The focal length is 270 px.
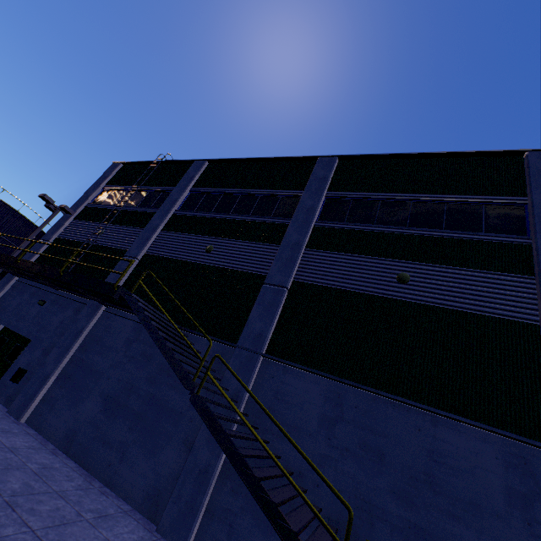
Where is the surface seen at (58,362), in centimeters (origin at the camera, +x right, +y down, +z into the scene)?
(-853, 369, 1089)

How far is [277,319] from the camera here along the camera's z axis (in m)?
9.37

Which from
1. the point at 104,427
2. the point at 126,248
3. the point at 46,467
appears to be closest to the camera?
the point at 46,467

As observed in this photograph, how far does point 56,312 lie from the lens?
1298cm

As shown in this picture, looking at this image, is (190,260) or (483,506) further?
(190,260)

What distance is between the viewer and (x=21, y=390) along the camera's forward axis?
1091 centimetres

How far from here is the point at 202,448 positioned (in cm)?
759

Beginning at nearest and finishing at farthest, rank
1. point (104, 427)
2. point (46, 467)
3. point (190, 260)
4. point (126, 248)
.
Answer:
1. point (46, 467)
2. point (104, 427)
3. point (190, 260)
4. point (126, 248)

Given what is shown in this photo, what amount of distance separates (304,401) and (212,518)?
360 centimetres

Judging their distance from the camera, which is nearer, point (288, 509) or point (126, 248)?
point (288, 509)

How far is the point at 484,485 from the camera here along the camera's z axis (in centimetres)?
578

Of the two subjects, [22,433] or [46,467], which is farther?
[22,433]

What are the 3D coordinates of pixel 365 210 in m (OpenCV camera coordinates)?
(3.92, -2.49, 11.15)

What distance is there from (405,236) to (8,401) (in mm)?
16671

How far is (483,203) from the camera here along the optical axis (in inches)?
380

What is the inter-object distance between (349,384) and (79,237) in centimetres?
1688

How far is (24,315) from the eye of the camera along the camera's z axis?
1352 centimetres

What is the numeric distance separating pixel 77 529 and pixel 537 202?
15.2m

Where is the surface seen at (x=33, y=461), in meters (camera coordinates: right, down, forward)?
(-6.70, 5.38, 7.64)

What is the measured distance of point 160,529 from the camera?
6.82m

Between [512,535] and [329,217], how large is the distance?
391 inches

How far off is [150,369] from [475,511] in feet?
31.6

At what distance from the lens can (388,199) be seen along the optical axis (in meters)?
11.0
